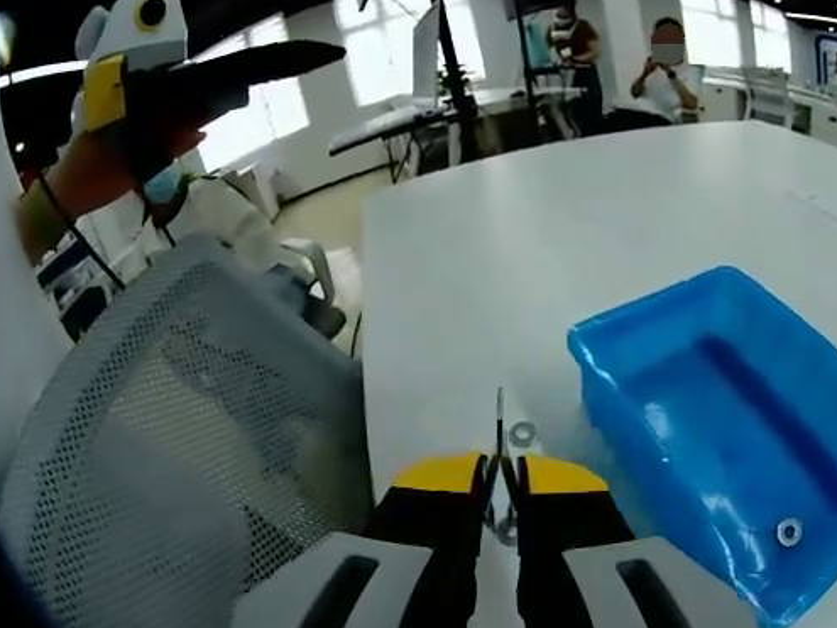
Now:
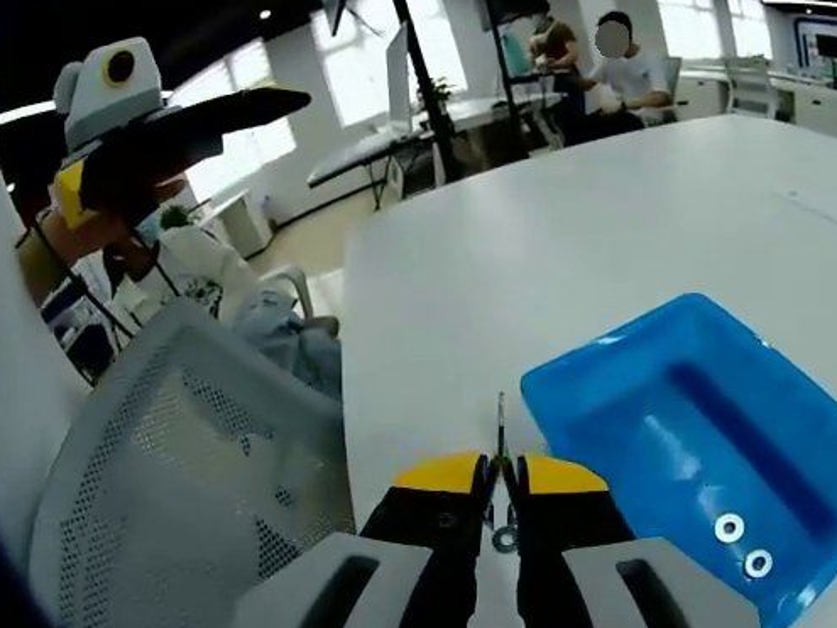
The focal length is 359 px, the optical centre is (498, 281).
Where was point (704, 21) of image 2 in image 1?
[726, 29]
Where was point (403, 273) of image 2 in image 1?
[425, 241]
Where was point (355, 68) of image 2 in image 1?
[375, 49]
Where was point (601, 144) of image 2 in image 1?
[621, 137]
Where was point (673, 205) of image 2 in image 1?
[696, 197]
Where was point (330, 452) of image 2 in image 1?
[345, 411]
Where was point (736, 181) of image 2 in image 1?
[755, 182]
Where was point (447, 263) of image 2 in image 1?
[471, 233]
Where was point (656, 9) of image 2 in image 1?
[680, 13]
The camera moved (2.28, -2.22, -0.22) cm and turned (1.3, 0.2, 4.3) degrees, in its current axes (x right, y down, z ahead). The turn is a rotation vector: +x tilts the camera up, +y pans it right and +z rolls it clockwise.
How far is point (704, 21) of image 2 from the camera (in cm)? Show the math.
Match in image 1: (726, 29)
Lens distortion: too large to triangulate
Depth by eye ≈ 372.7 cm
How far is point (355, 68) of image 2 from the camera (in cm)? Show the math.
Match in image 1: (375, 49)
Lens distortion: too large to triangulate
Depth by eye ≈ 326.4 cm
